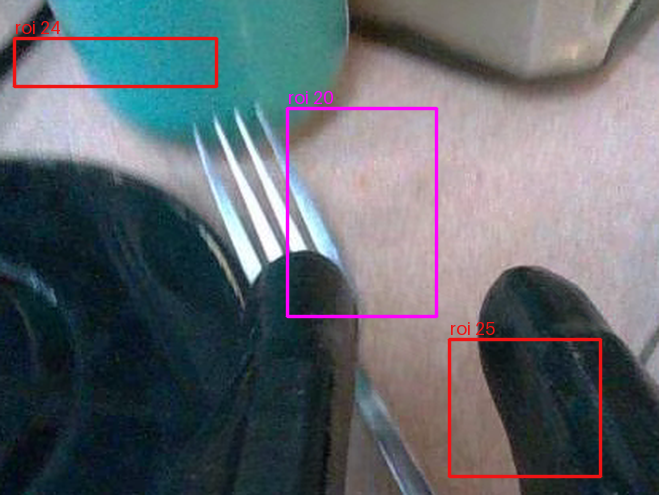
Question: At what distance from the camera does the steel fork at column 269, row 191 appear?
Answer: 17.9 cm.

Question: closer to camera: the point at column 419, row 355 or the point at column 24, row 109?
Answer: The point at column 419, row 355.

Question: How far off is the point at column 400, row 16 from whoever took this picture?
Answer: 19.7 cm.

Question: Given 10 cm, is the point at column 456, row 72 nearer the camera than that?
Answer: No.

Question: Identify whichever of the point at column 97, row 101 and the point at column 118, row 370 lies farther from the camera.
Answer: The point at column 97, row 101.

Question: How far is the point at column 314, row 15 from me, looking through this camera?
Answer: 16.3 cm.

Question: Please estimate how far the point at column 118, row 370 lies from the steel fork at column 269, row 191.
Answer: 6.7 cm.

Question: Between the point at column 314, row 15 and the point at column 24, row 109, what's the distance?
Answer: 11.0 cm.

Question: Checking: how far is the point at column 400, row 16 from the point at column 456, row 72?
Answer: 2.5 cm.

